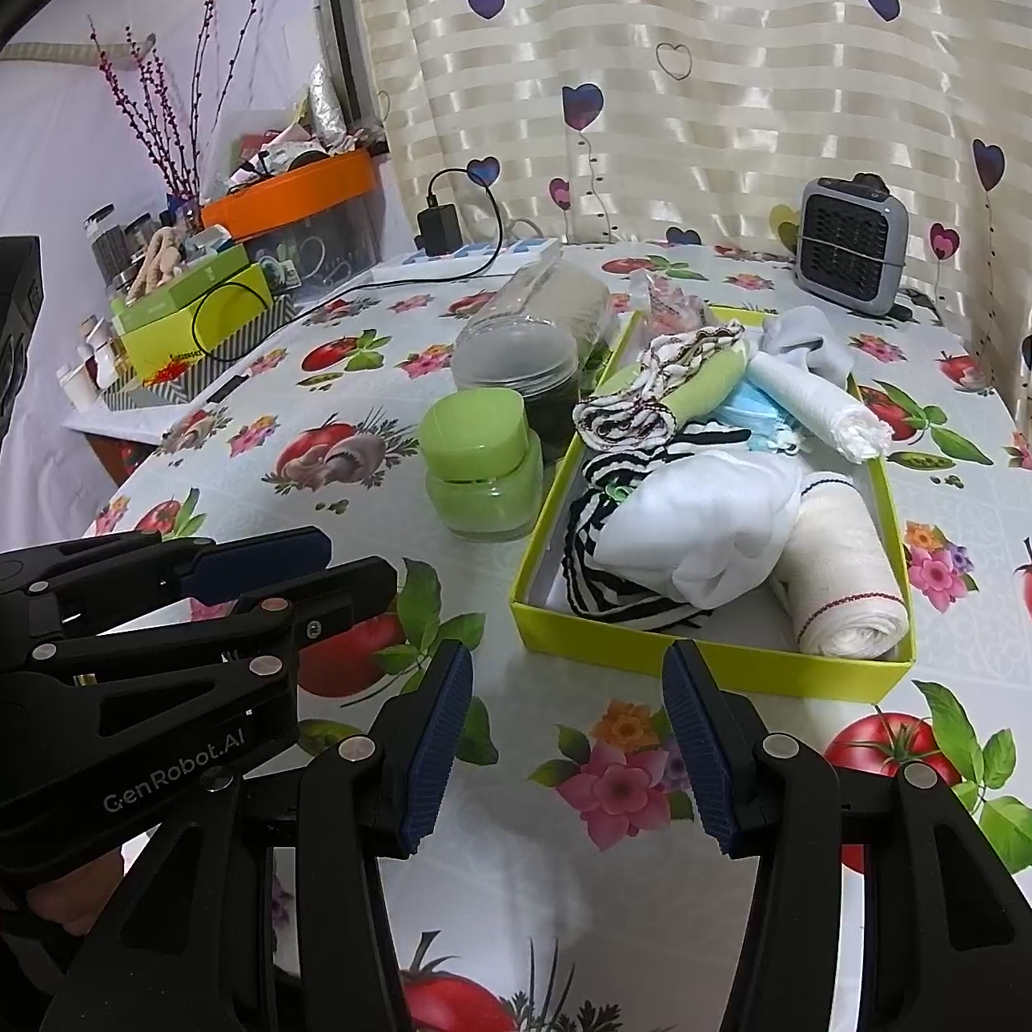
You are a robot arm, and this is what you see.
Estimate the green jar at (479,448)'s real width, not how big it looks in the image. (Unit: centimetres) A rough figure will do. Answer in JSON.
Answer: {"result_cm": 5}
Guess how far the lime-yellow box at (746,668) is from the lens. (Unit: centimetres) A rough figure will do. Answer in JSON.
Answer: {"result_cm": 16}
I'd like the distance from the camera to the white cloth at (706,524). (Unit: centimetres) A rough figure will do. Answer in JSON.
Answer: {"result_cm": 15}
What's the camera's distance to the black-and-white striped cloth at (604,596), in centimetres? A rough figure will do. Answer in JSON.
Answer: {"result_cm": 19}
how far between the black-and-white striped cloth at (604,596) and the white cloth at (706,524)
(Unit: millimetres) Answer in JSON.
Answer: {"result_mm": 57}
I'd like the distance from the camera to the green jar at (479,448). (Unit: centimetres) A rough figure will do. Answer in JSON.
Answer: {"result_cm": 20}
